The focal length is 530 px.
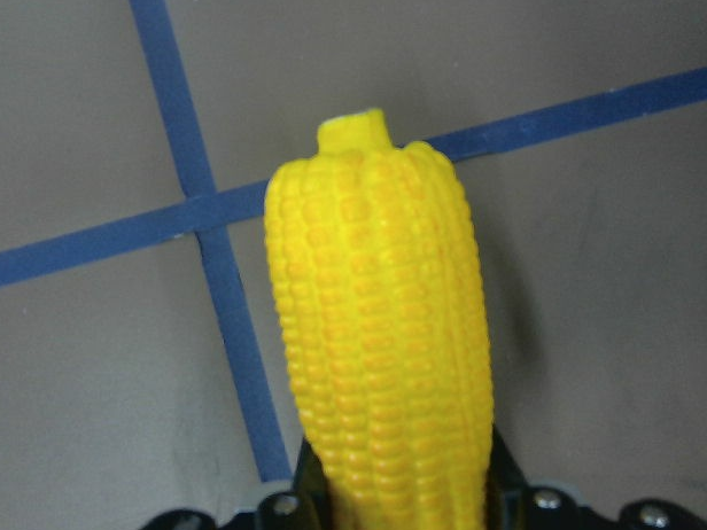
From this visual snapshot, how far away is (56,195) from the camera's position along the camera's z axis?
0.163 meters

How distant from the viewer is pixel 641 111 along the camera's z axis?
0.165 meters

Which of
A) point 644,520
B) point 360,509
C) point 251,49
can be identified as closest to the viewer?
point 644,520

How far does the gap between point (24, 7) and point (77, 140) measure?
0.137 feet

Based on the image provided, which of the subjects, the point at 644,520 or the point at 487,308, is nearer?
the point at 644,520

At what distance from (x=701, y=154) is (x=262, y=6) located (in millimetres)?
144

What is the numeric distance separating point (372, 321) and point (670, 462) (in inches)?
4.91

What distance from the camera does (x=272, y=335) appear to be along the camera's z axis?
16.7cm

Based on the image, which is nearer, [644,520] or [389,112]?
[644,520]

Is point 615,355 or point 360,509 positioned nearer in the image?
point 360,509

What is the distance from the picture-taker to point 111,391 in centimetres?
16.7

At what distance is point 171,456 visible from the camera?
16.9cm

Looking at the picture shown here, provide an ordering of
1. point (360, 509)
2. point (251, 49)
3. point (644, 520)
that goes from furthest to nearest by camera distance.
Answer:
point (251, 49) > point (360, 509) > point (644, 520)

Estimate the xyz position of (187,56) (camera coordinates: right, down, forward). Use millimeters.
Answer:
(-50, -63, 161)

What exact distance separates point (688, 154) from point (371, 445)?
0.441 feet

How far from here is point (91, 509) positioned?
17.0 cm

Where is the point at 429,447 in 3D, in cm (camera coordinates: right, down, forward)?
(1.7, 4.2, 12.2)

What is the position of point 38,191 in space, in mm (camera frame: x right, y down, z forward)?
(-96, -22, 162)

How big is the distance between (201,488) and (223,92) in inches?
4.88

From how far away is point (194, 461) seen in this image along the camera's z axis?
0.555 ft

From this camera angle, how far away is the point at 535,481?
0.565 ft

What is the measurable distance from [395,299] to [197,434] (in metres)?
0.088

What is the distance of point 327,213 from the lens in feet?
0.401
